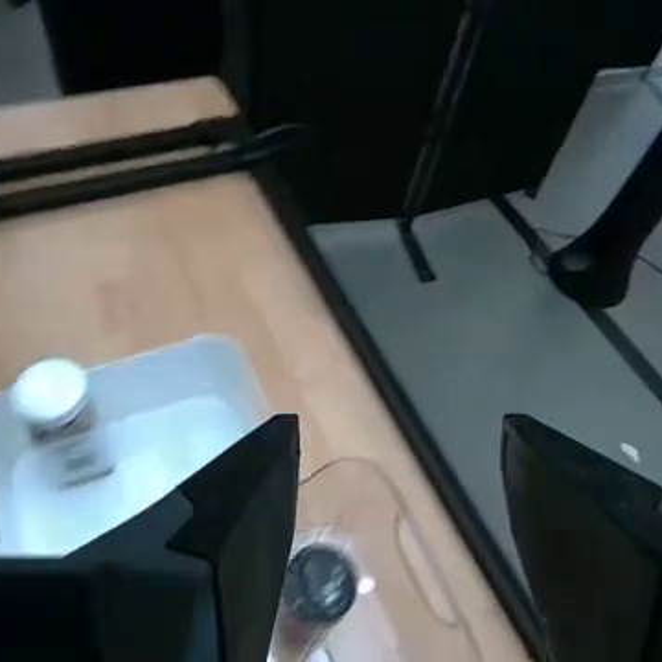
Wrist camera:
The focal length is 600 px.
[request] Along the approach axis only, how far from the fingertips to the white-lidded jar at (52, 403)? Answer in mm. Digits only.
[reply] 249
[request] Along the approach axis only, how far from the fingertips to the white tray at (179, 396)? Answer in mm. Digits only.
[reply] 364
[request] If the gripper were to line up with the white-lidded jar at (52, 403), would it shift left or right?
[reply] left
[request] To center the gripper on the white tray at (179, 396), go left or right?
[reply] left
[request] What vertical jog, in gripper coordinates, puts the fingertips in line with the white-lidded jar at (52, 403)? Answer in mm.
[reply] 123 down
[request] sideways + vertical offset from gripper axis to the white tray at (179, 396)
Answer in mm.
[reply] 153 left, 174 down
